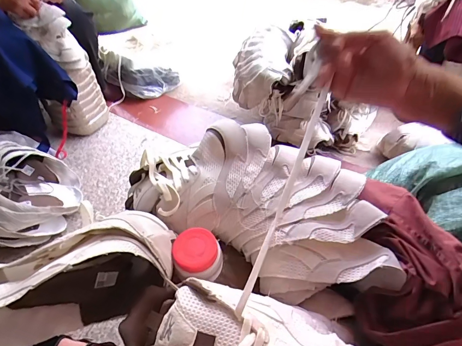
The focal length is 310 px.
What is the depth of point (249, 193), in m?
0.390
